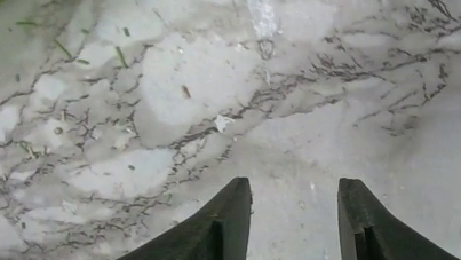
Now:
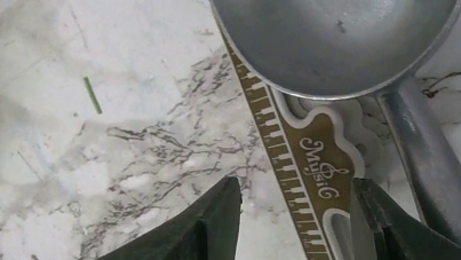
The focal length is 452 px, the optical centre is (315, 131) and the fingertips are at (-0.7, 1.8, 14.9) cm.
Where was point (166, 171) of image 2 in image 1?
[414, 39]
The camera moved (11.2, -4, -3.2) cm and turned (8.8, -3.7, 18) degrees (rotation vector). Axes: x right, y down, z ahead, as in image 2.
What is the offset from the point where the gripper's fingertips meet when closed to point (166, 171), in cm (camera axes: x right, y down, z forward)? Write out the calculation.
Match in image 1: (414, 39)
Lens distortion: small
Corrected for the turn = (414, 39) rotated by (-8.8, 3.7, -18) degrees = (419, 78)
Parallax in x = 419 − 166 = 253 px
Pixels from centre = 419 − 315 = 104 px
Depth = (focal length × move right − pixels from centre × move ahead) / parallax = (452 × 11.2 − 104 × (-3.2)) / 253 = (5062.4 − (-332.8)) / 253 = 5395.2 / 253 = 21.3 cm
Right of the camera = (x − centre x) × depth / focal length = (166 − 315) × 21.3 / 452 = -7.0 cm
Down from the camera = (y − centre y) × depth / focal length = (171 − 131) × 21.3 / 452 = 1.9 cm
Offset = (right, down, depth) − fingertips = (-7.0, 1.9, 21.3) − (-0.7, 1.8, 14.9) = (-6.3, 0.1, 6.4) cm
Is that point where the fingertips would close? no
